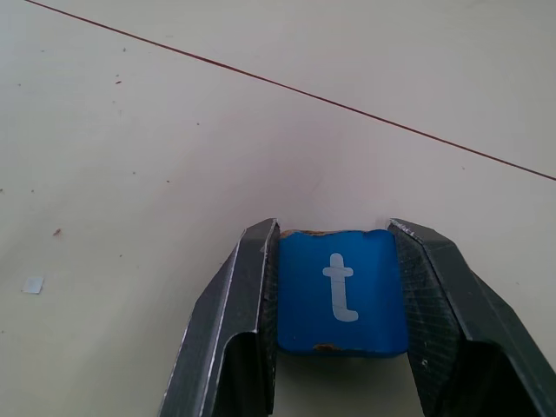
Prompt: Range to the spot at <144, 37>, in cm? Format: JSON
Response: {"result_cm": 16.0}

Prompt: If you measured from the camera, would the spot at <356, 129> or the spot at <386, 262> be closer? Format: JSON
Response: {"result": "spot at <386, 262>"}

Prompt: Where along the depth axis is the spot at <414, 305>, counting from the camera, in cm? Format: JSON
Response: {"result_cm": 7.9}

